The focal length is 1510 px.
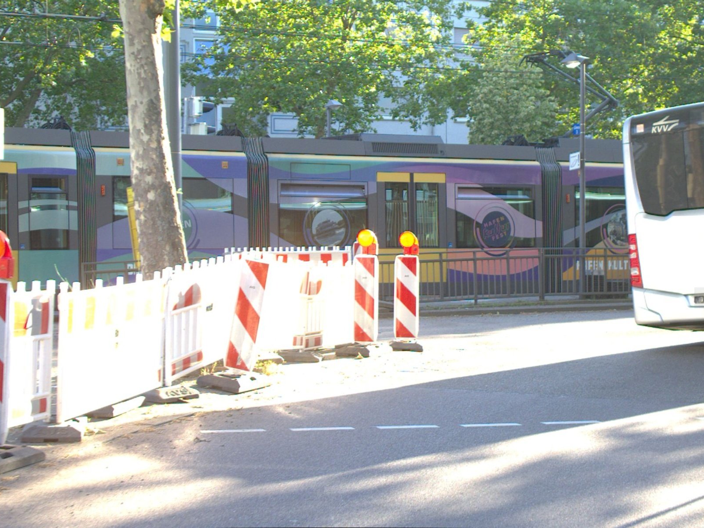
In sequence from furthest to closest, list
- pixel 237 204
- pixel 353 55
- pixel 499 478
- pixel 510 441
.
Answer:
pixel 353 55 > pixel 237 204 > pixel 510 441 > pixel 499 478

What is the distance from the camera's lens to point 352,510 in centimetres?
845

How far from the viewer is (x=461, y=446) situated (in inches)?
430

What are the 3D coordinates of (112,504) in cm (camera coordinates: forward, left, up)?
(844, 134, -134)

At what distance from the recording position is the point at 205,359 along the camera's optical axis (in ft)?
44.1

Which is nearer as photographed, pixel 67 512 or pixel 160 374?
pixel 67 512

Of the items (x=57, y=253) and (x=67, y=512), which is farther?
(x=57, y=253)

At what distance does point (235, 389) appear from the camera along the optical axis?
1356cm

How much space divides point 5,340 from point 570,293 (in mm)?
19215

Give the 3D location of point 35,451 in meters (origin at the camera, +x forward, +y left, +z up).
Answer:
(9.73, 2.04, -1.20)

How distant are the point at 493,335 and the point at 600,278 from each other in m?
6.38

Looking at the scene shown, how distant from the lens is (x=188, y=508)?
838 cm

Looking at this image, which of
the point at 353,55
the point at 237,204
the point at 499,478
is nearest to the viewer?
the point at 499,478

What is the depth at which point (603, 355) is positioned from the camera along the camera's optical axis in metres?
18.5

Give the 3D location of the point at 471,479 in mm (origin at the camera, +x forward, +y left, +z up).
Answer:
(9487, -750, -1343)

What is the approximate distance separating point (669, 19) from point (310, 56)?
13.2 meters

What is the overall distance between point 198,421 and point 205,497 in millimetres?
3070

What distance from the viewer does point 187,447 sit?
10.6 m

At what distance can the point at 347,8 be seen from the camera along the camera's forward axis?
157 feet

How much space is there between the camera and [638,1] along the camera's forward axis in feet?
185

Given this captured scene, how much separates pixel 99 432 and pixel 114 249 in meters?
15.1

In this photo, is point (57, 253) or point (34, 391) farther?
point (57, 253)

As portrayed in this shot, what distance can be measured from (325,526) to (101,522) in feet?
3.92
